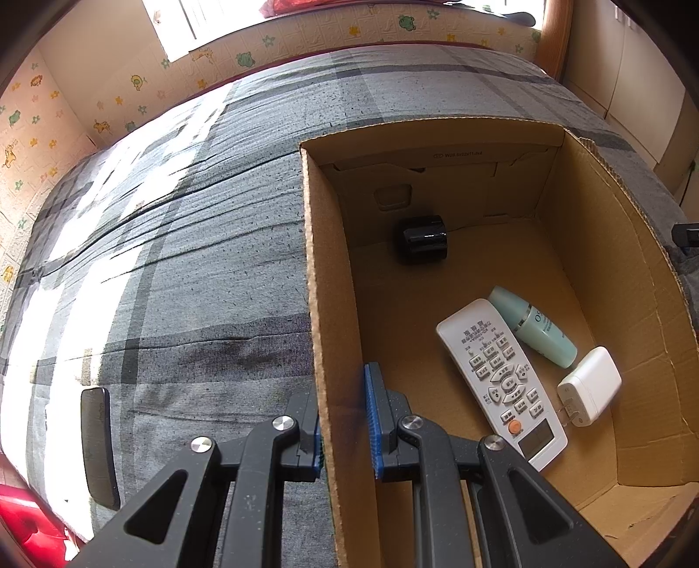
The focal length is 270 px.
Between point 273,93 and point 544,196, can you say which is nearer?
point 544,196

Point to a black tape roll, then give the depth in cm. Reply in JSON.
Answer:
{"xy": [422, 240], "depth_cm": 19.7}

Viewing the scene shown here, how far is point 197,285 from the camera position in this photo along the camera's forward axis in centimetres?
25.6

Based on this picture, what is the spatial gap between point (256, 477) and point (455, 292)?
7.60 inches

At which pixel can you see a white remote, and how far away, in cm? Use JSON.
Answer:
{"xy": [503, 380], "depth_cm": 14.9}

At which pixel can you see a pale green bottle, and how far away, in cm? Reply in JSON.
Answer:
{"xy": [531, 326], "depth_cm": 15.7}

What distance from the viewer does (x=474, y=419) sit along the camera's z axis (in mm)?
161

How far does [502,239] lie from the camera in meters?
0.217

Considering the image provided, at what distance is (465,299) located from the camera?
0.200 m

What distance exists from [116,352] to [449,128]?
0.399 m

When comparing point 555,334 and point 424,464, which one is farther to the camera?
point 555,334

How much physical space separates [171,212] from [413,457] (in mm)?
429

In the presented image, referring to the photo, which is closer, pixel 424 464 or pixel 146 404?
pixel 424 464

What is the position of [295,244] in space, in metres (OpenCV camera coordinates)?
(-0.048, -0.056, 0.253)

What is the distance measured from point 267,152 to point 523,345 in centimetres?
40.1

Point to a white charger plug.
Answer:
(590, 387)

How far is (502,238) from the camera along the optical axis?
0.218 m

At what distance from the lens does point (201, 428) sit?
0.610ft

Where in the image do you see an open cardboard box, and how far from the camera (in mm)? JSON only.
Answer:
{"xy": [332, 332], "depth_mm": 104}

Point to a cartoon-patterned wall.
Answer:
[66, 109]

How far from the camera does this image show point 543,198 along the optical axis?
0.640 ft

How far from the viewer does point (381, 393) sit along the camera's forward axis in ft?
0.313

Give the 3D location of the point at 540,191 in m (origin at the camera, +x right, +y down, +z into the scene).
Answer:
(0.187, -0.107, 0.191)
